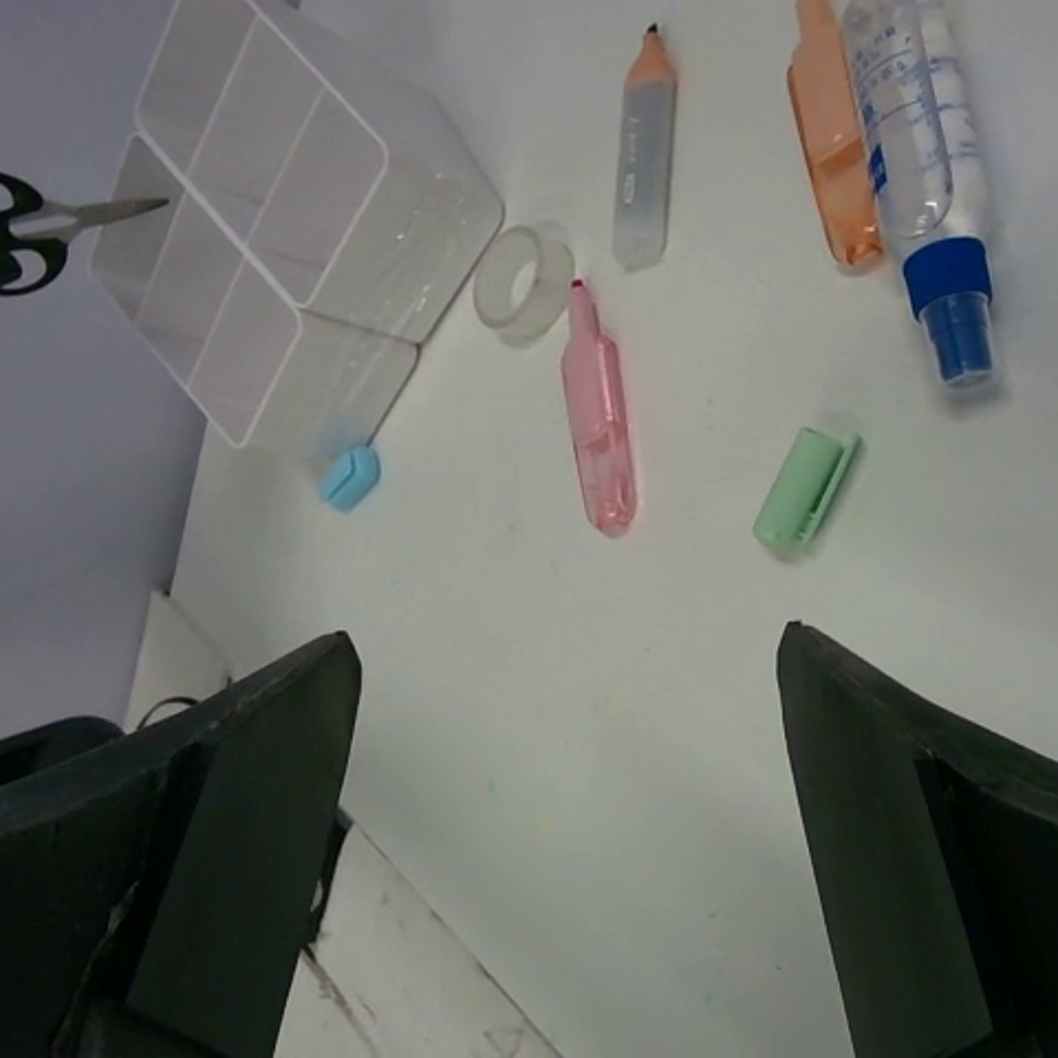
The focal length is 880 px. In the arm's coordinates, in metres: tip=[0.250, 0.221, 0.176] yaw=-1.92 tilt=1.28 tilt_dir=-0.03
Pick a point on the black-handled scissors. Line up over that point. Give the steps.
Black-handled scissors: pixel (47, 241)
Where the gripper would land: (961, 693)
Offset right in the image ≈ -0.344 m
Offset up in the image ≈ 0.237 m
Image right, in the arm's axes = (cos(yaw), sin(yaw)) = (cos(-1.92), sin(-1.92)) = (-0.342, -0.940)
Image up, in the arm's axes = (-sin(yaw), cos(yaw)) = (0.940, -0.342)
Move = offset right * image right + offset up * image up = -0.344 * (-0.342, -0.940) + 0.237 * (0.940, -0.342) = (0.340, 0.242) m
Target = tip + move = (0.250, 0.221) + (0.340, 0.242) = (0.590, 0.463) m
Length of the move = sqrt(0.340^2 + 0.242^2) = 0.417 m
Lined up to begin with (within 0.02 m)? 0.417 >= 0.02, so no
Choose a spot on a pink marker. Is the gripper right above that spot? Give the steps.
Pink marker: pixel (589, 358)
Where the gripper would land: (961, 693)
Offset right in the image ≈ -0.132 m
Offset up in the image ≈ 0.148 m
Image right, in the arm's axes = (cos(yaw), sin(yaw)) = (cos(-1.92), sin(-1.92)) = (-0.342, -0.940)
Image up, in the arm's axes = (-sin(yaw), cos(yaw)) = (0.940, -0.342)
Move = offset right * image right + offset up * image up = -0.132 * (-0.342, -0.940) + 0.148 * (0.940, -0.342) = (0.184, 0.073) m
Target = tip + move = (0.250, 0.221) + (0.184, 0.073) = (0.434, 0.294) m
Length of the move = sqrt(0.184^2 + 0.073^2) = 0.198 m
Lined up (within 0.02 m)? 0.198 >= 0.02, so no
